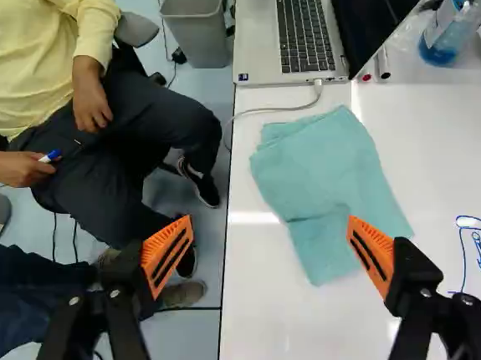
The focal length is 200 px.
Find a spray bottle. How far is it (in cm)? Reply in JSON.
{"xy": [459, 22], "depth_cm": 32.5}
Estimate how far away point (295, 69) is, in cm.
38.7
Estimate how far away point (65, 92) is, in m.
0.521
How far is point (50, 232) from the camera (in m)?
1.071
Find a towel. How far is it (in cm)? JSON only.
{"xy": [330, 178], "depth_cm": 28.8}
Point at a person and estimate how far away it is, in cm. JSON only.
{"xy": [67, 68], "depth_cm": 51.4}
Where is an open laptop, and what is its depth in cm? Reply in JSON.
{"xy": [283, 38], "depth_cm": 41.7}
